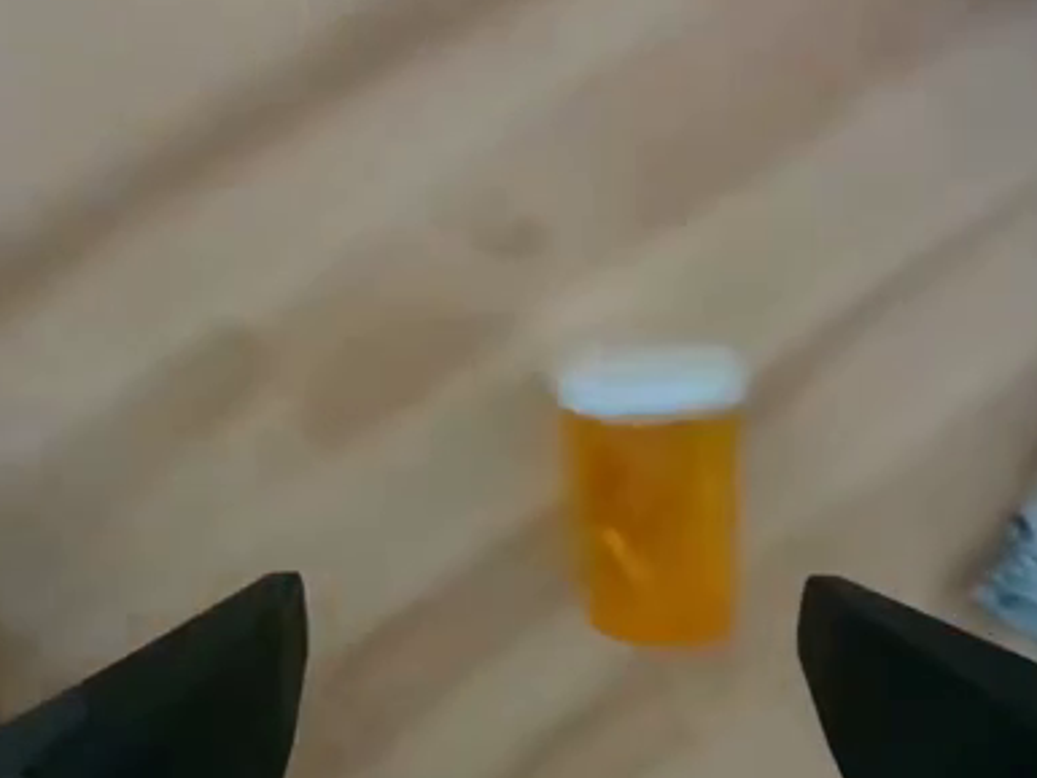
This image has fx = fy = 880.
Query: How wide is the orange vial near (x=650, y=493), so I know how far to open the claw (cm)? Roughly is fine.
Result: 5
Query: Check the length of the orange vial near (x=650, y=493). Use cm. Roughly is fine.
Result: 8
